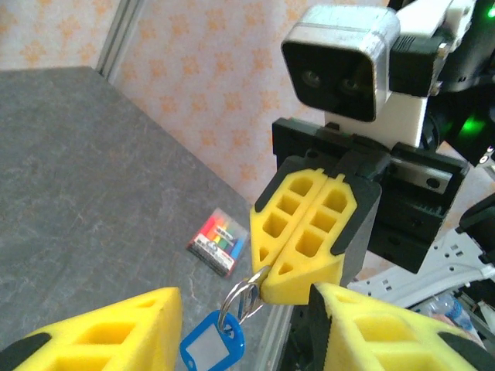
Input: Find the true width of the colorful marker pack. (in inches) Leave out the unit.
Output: 3.6
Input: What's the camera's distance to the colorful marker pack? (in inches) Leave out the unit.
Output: 23.7
